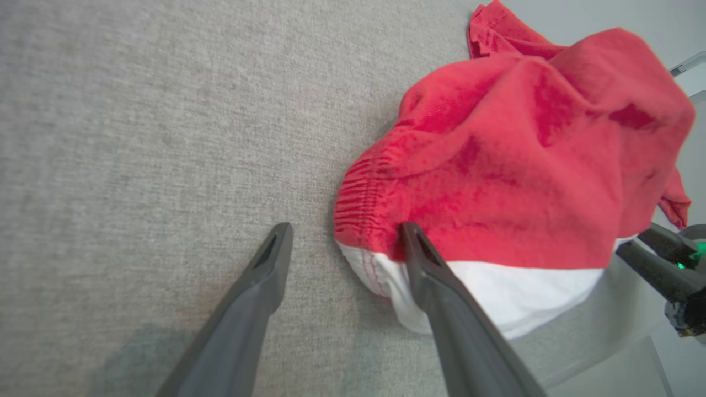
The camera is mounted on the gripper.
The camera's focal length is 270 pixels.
Question: Which is farther from the spot the photo was taken from, the spot at pixel [436, 16] or the spot at pixel [232, 44]?
Answer: The spot at pixel [436, 16]

Question: Can you tell if the garment at pixel [524, 166] is closer to the camera than the spot at pixel [109, 349]? Return a boolean.
Answer: False

Question: From the camera, how far is the spot at pixel [176, 27]? No need to be exact. Say it as you would aloud.
Answer: One hundred millimetres

Question: Estimate the camera's range to the spot at pixel [220, 151]. No need to be exact. Say it as you would aloud.
Answer: Ninety-five millimetres

